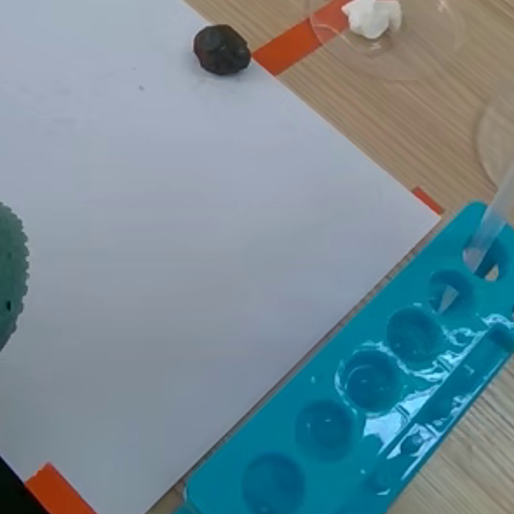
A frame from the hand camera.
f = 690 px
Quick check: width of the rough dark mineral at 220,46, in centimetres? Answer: Approx. 2.8 cm
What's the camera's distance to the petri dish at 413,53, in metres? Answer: Approx. 0.399 m
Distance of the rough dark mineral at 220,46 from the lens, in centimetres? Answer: Approx. 34.6 cm
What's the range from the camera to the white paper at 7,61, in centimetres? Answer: Approx. 33.6 cm
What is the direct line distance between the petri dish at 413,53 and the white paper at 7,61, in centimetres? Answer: Approx. 21.8 cm
